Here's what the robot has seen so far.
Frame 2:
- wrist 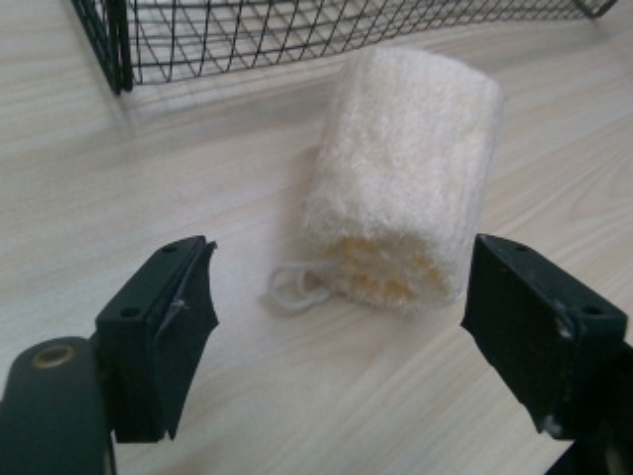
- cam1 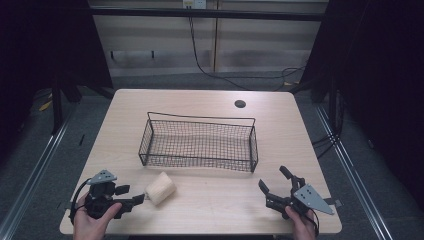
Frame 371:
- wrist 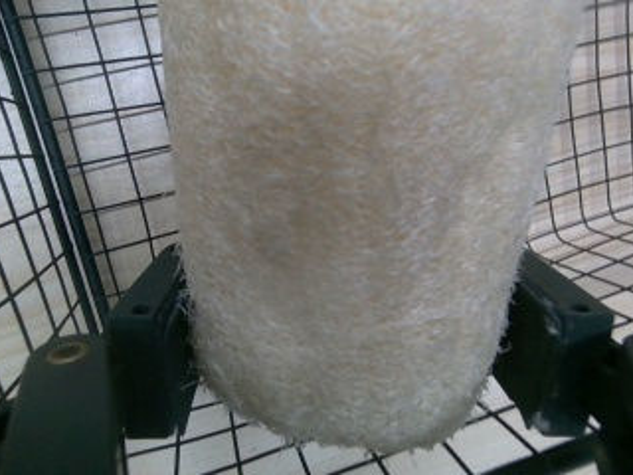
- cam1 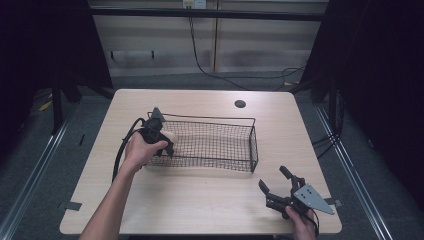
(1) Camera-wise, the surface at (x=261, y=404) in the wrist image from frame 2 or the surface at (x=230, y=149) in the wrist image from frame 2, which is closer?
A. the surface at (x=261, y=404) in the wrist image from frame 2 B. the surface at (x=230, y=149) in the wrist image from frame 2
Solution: A. the surface at (x=261, y=404) in the wrist image from frame 2
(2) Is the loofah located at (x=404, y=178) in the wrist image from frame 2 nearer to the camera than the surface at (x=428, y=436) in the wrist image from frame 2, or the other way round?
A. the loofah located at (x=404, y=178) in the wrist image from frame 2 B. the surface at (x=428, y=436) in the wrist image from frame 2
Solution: A. the loofah located at (x=404, y=178) in the wrist image from frame 2
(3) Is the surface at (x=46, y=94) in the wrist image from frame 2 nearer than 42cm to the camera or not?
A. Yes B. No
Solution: A. Yes
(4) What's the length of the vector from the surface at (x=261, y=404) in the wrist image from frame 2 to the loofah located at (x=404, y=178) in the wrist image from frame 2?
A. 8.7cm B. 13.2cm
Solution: A. 8.7cm
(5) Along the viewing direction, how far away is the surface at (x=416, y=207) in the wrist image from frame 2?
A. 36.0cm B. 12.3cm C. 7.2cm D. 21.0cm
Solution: B. 12.3cm
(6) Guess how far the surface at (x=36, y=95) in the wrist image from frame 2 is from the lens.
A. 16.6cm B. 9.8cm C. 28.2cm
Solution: A. 16.6cm
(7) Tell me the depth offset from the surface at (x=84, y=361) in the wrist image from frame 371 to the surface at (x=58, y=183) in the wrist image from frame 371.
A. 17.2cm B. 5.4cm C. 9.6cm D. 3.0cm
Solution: B. 5.4cm
